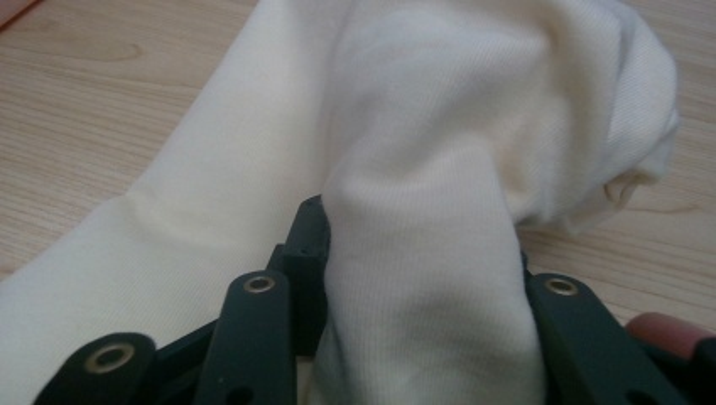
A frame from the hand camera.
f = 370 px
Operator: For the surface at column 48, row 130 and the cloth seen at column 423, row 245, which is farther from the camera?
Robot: surface at column 48, row 130
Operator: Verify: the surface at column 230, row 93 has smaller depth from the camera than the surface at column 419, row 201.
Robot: No
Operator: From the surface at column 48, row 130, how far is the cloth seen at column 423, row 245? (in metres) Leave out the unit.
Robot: 0.142
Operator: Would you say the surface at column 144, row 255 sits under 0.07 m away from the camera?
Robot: No
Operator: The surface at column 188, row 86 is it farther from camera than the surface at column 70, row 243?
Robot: Yes
